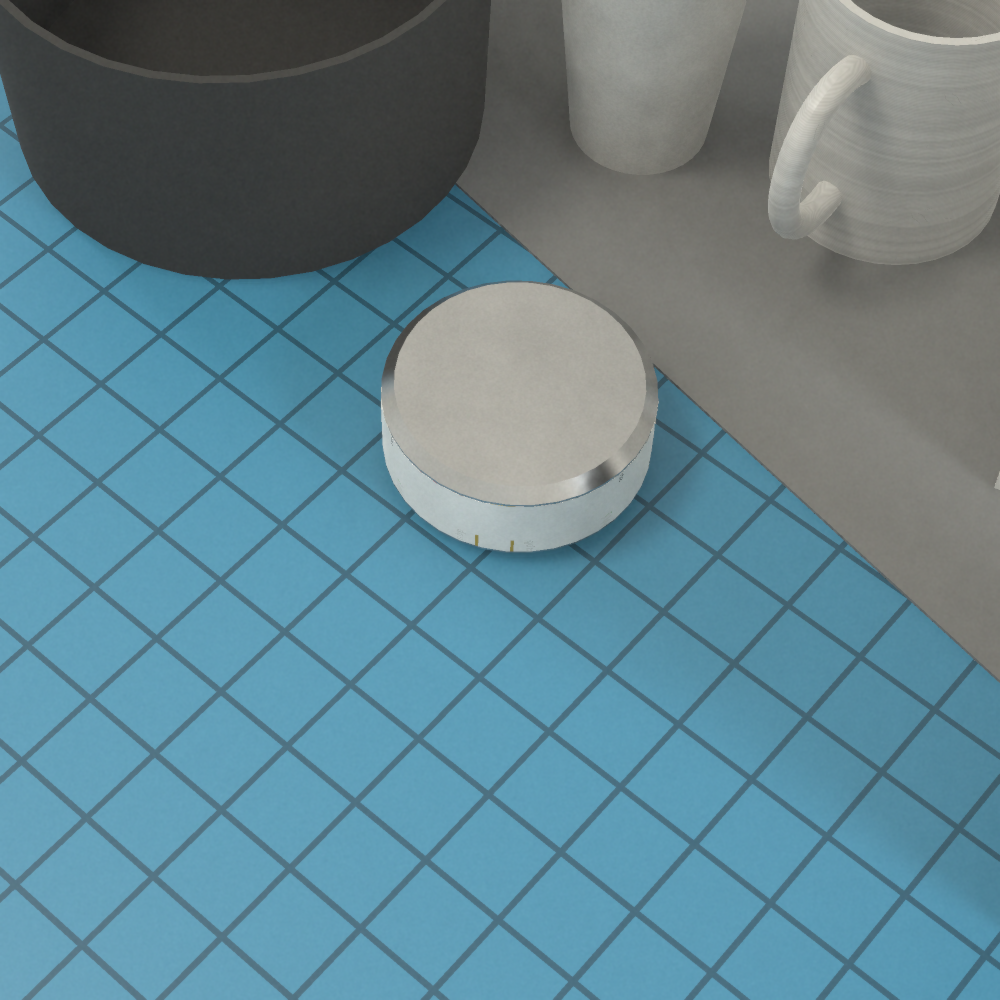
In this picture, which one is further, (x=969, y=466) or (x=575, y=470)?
(x=969, y=466)

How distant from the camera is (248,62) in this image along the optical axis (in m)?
0.766

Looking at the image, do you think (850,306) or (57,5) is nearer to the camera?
(850,306)

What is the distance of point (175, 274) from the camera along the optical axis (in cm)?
72.0

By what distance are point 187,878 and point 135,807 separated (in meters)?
0.027

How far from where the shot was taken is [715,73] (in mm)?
712

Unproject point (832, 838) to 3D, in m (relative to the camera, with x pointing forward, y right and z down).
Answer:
(0.613, 0.095, 0.096)

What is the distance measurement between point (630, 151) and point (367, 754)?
238mm

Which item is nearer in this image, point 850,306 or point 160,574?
point 160,574

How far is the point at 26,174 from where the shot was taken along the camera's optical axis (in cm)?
74.2

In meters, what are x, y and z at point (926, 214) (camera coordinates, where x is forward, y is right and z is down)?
(0.706, 0.140, -0.094)

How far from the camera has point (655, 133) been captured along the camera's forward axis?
0.726 m

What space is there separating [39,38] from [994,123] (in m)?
0.297

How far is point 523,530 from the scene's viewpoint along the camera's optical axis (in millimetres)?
647

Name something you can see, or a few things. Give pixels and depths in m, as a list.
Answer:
- can [518,416]: 0.648 m

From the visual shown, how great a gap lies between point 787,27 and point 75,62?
0.276 meters

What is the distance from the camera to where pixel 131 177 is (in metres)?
0.681

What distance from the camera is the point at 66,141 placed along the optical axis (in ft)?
2.248
